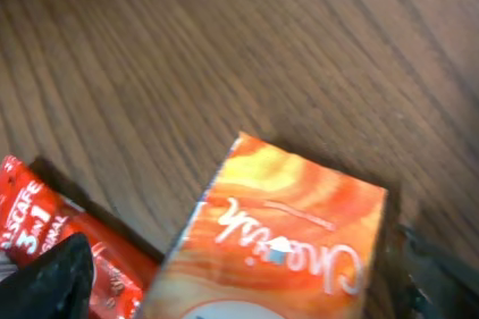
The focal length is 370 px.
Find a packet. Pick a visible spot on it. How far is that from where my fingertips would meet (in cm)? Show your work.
Where the fingertips would meet: pixel (229, 263), depth ≈ 9.5 cm
Packet: pixel (265, 271), depth ≈ 9.2 cm
Ahead = object depth − fingertip depth = 9.2 − 9.5 = -0.3 cm
Right of the fingertips ≈ 0.9 cm
Down from the fingertips ≈ 0.1 cm
Distance = √(ahead² + right² + down²) = √((-0.3)² + 0.9² + 0.1²) = 1.0 cm
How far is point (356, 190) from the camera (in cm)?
11.0
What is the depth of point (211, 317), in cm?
8.6
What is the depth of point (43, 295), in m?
0.071
